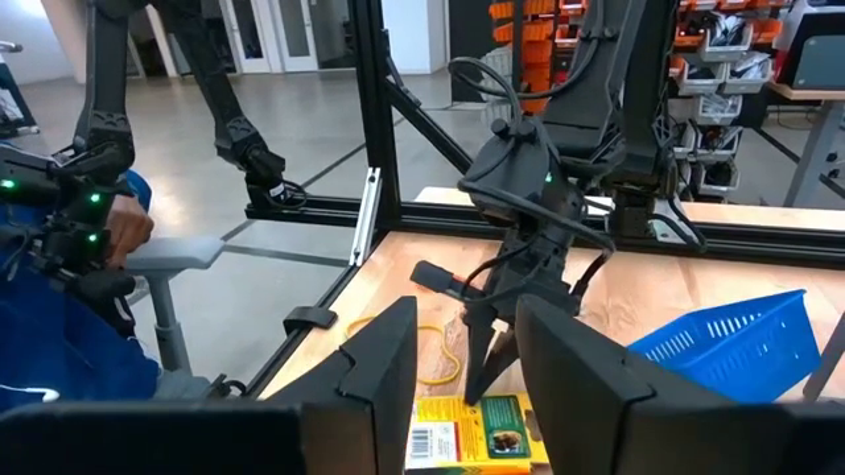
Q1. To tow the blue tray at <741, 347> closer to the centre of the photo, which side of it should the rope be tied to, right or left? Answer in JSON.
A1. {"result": "left"}

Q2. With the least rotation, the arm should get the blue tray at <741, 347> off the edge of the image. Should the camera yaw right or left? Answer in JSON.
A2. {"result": "left"}

